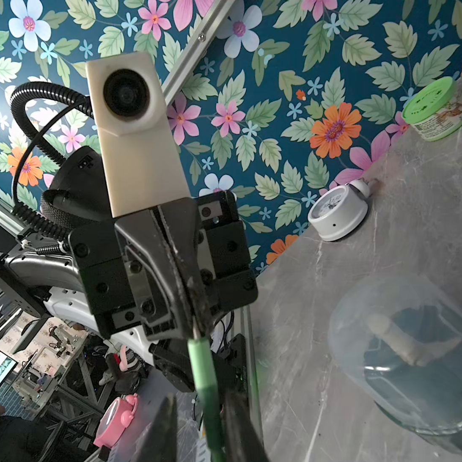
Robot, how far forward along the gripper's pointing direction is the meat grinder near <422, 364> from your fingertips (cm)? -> 6.3 cm.
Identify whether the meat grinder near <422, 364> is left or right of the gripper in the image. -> Right.
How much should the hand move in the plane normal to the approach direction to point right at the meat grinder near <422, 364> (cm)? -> Right by 13.8 cm, down by 4.8 cm.
